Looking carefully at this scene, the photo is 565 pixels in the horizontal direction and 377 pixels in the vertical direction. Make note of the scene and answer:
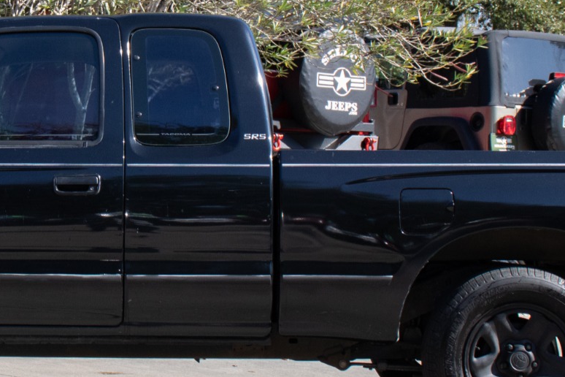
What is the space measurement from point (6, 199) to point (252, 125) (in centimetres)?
122

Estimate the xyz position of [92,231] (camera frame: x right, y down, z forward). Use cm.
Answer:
(-89, 21, 608)

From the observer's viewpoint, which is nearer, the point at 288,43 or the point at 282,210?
the point at 282,210

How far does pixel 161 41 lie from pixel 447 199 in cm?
158

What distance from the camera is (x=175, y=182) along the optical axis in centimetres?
611

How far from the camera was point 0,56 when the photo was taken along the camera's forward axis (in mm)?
6235

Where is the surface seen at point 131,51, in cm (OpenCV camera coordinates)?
(-74, -67, 631)

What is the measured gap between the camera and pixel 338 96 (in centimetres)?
1360

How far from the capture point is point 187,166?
613 cm

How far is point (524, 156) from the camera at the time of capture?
20.8 feet

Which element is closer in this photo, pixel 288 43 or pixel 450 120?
pixel 288 43

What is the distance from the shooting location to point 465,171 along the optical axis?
6.27 meters

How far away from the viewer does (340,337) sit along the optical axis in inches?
248

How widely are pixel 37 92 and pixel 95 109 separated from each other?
0.99ft

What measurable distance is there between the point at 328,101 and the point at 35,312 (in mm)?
7786

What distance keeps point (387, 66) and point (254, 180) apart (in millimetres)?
5431

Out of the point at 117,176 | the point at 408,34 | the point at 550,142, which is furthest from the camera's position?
the point at 550,142

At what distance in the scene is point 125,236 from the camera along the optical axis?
6.10 meters

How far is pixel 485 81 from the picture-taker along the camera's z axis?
1480 cm

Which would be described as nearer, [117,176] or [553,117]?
[117,176]

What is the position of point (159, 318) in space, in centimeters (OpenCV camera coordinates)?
(-58, 62, 617)

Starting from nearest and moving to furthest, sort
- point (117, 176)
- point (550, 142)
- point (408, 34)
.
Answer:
point (117, 176) → point (408, 34) → point (550, 142)

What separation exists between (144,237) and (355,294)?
1.03 meters
